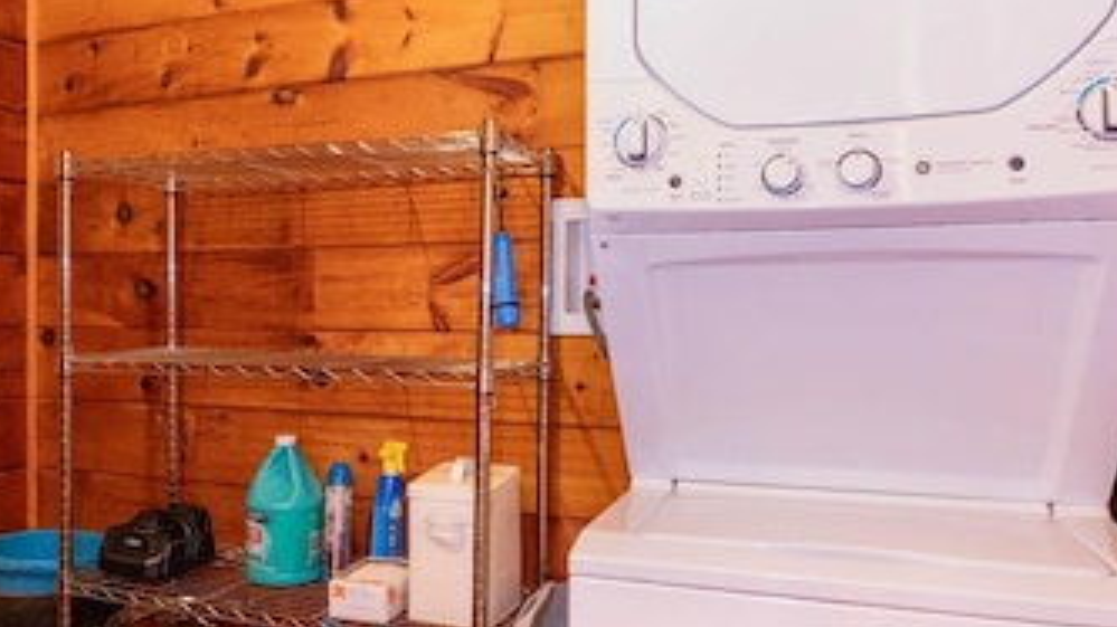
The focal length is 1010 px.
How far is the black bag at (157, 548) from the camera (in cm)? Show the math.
Opposite edges: (98, 562), (214, 533)
Actual span ≈ 21.9 cm
Span in the image = √((214 − 98)² + (562 − 533)²) = 120 px
Depth = focal length × actual span ÷ span in the image = 1010 × 21.9 ÷ 120 = 184.3 cm
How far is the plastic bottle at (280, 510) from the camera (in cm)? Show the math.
Opposite edges: (283, 435), (285, 588)
Actual span ≈ 27.7 cm
Span in the image = √((285 − 283)² + (588 − 435)²) = 153 px
Depth = focal length × actual span ÷ span in the image = 1010 × 27.7 ÷ 153 = 182.9 cm
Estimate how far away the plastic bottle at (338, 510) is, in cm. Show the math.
Opposite edges: (339, 459), (338, 573)
Actual span ≈ 20.7 cm
Span in the image = √((339 − 338)² + (573 − 459)²) = 114 px
Depth = focal length × actual span ÷ span in the image = 1010 × 20.7 ÷ 114 = 183.4 cm
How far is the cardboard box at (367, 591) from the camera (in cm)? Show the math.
Opposite edges: (327, 591), (407, 591)
Actual span ≈ 12.8 cm
Span in the image = 407 − 327 = 80 px
Depth = focal length × actual span ÷ span in the image = 1010 × 12.8 ÷ 80 = 161.6 cm
